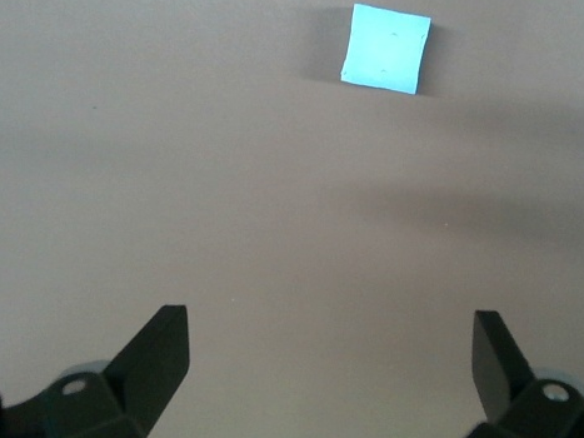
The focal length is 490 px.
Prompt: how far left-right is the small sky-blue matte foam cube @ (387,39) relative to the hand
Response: 30 mm to the right.

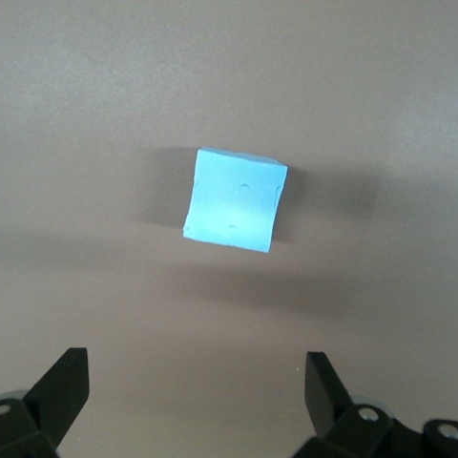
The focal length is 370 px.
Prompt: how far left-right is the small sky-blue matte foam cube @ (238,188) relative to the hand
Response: 22 mm to the right.

